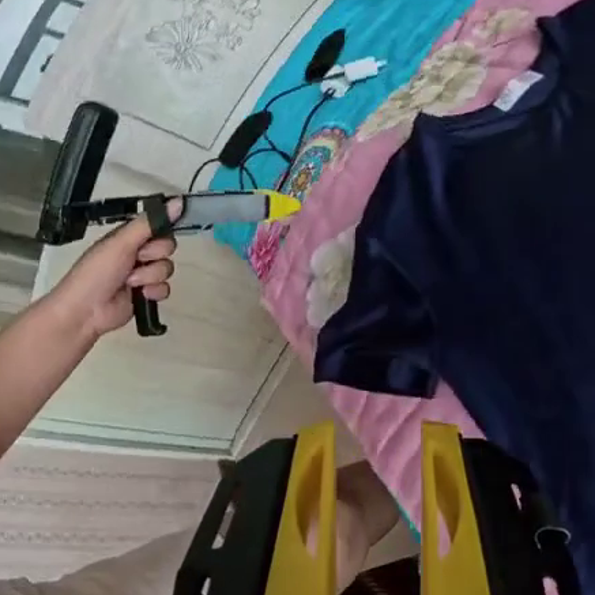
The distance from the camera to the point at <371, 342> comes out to 0.349 m.
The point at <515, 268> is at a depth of 0.256 m.
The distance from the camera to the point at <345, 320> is 0.381 m.
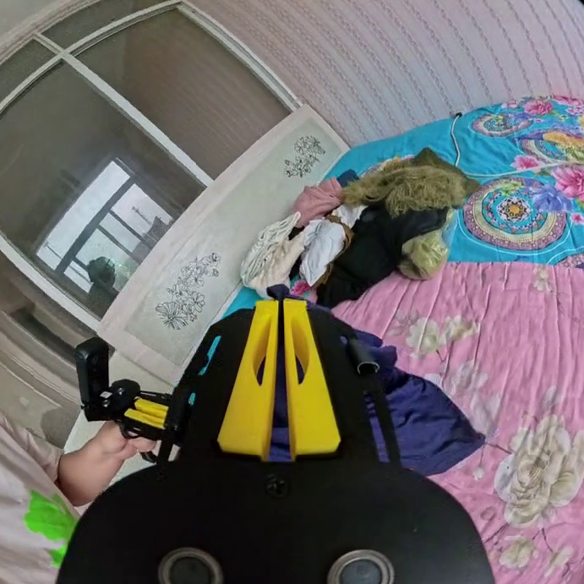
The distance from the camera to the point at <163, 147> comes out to 1.090 m.
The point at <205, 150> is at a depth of 1.310 m.
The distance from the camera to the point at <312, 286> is 0.908 m.
